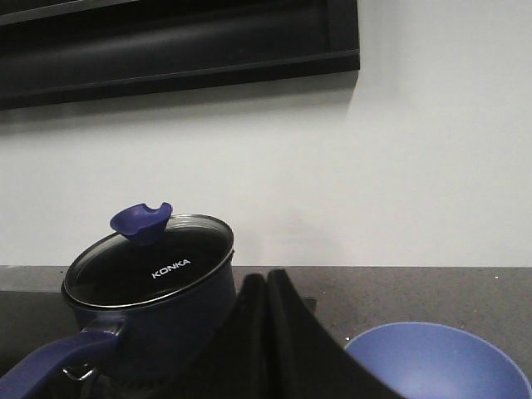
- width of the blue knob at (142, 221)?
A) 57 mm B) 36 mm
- A)
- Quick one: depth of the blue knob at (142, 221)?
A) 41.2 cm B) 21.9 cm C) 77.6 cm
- A)
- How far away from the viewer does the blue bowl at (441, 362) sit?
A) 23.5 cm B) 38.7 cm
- B)
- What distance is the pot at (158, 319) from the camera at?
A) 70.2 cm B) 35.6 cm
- B)
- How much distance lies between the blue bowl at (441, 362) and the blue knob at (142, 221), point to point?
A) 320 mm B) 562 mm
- A)
